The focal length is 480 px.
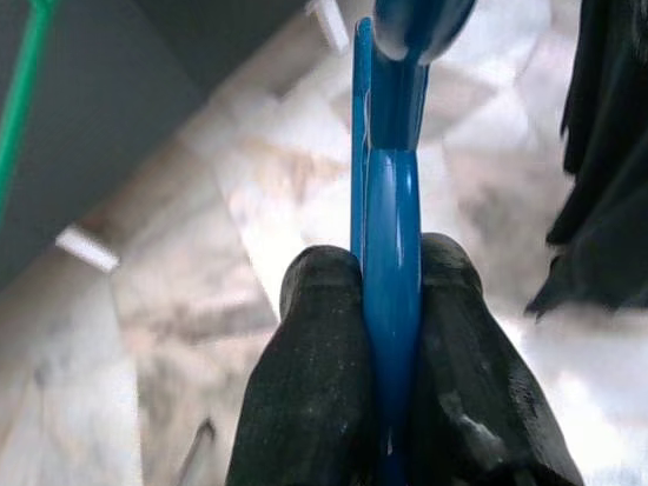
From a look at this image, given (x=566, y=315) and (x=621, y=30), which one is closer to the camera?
(x=621, y=30)

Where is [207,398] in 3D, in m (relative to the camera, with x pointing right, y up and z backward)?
(-0.201, -0.272, -0.851)

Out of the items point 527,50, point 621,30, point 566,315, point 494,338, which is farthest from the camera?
point 527,50

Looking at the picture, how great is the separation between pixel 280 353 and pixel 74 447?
3.317 ft

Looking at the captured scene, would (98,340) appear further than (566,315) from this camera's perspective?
Yes

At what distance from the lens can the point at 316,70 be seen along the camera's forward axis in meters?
1.14

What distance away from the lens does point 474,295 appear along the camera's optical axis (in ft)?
0.24

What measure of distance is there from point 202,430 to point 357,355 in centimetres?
82.9

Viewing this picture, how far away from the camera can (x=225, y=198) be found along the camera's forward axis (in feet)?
3.43

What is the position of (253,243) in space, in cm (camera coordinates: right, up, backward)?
(-13.8, 0.0, -96.7)

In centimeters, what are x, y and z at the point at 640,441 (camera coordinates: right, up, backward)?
(41.7, -26.3, -61.8)

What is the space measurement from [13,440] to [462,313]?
1135 millimetres

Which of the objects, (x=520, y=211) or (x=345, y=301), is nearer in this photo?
(x=345, y=301)

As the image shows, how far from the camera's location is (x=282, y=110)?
1.11 m

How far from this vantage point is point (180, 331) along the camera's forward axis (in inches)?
36.59

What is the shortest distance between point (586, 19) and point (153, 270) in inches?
34.72

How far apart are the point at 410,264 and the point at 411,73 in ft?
0.09

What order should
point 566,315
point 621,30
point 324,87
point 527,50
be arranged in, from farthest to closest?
point 324,87 → point 527,50 → point 566,315 → point 621,30

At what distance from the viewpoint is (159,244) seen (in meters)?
1.05

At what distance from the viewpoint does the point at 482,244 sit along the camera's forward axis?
0.81 meters

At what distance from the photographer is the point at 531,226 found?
79.3 cm

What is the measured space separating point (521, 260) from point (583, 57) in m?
0.41

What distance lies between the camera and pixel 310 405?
2.24 inches
